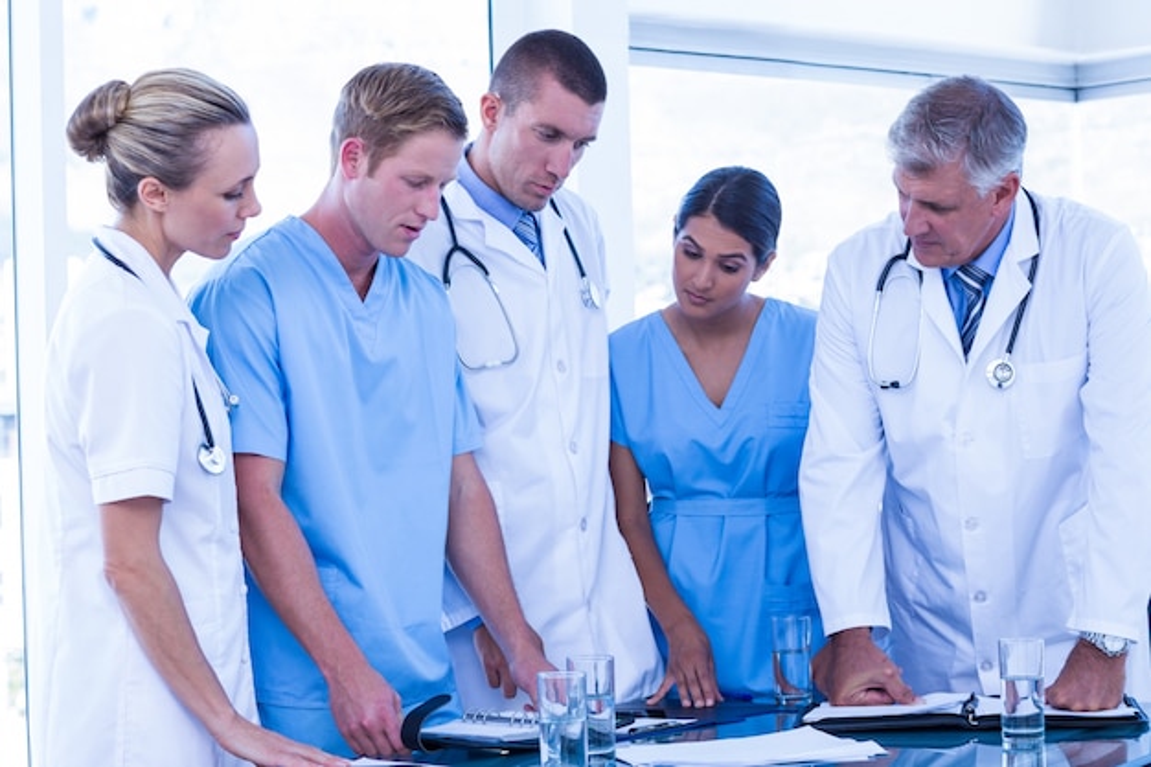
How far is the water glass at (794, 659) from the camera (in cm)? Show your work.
Endpoints: (792, 614), (791, 705)
True size ≈ 12.9 cm
Apparent size = √((792 − 791)² + (705 − 614)²) = 91 px
Focal length ≈ 2780 px
Distance = focal length × true size ÷ apparent size = 2780 × 12.9 ÷ 91 = 394.1 cm
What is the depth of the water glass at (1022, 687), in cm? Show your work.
Endpoints: (1022, 638), (1024, 749)
True size ≈ 14.1 cm
Apparent size = √((1024 − 1022)² + (749 − 638)²) = 111 px
Distance = focal length × true size ÷ apparent size = 2780 × 14.1 ÷ 111 = 353.1 cm
